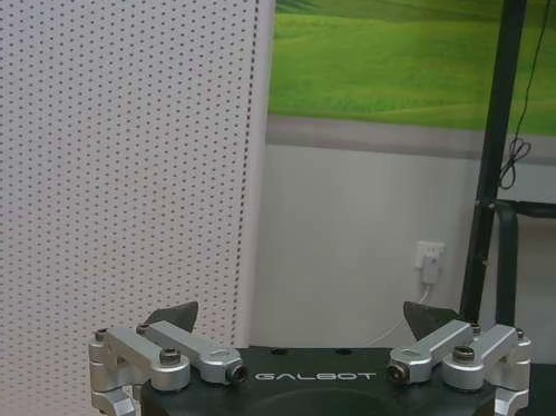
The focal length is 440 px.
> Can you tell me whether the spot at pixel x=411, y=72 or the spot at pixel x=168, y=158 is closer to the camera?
the spot at pixel x=168, y=158
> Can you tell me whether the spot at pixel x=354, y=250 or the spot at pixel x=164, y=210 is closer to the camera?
the spot at pixel x=164, y=210
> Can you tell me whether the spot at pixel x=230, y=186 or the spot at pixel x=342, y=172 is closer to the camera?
the spot at pixel x=230, y=186
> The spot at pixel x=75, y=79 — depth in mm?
about 751 millimeters
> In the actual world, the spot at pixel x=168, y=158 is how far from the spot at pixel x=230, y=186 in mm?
about 118 millimeters
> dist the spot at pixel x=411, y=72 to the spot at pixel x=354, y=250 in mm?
about 549 millimeters
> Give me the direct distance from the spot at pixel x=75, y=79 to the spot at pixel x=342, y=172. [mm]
about 781 millimeters
